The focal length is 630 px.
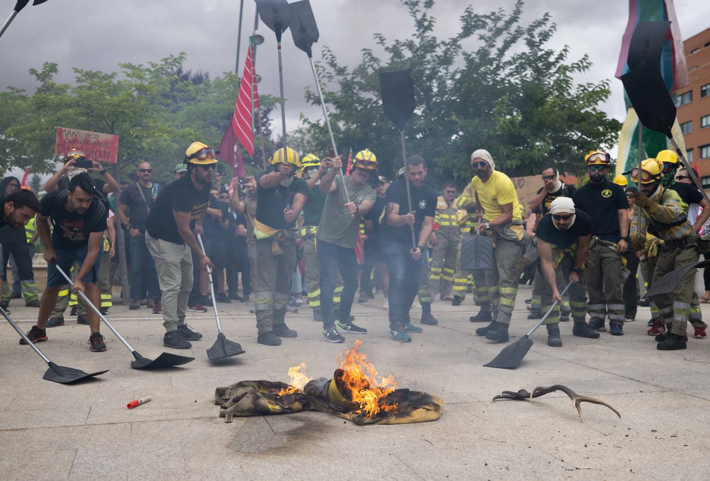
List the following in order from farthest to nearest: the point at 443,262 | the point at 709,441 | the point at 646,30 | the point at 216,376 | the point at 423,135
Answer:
the point at 423,135, the point at 443,262, the point at 646,30, the point at 216,376, the point at 709,441

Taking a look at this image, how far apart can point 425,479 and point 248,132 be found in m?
8.57

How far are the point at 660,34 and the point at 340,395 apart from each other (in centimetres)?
468

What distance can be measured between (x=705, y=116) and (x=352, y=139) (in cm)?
4310

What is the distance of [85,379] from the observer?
4.88 meters

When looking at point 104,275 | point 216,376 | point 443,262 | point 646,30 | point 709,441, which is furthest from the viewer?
point 443,262

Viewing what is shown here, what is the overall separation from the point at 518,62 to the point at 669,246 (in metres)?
11.4

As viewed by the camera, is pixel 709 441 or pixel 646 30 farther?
pixel 646 30

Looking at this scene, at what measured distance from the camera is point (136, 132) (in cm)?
1838

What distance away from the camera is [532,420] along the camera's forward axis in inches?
158

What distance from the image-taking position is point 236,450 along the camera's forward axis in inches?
132

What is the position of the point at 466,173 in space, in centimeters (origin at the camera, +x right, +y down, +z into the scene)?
(278, -168, 1588)

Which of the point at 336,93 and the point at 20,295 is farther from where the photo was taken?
the point at 336,93

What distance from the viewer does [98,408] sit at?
4133 millimetres

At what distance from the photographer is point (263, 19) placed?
737 cm

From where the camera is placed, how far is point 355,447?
11.4ft

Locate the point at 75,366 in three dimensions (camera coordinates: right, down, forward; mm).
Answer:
(-2407, 1080, 5461)

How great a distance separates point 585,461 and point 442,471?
2.56 ft

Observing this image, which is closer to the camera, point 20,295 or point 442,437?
point 442,437

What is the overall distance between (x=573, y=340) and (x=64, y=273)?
5524mm

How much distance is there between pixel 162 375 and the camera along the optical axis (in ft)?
16.9

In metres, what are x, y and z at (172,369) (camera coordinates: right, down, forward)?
(-1.56, 1.10, 5.42)

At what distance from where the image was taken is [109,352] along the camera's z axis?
6129 mm
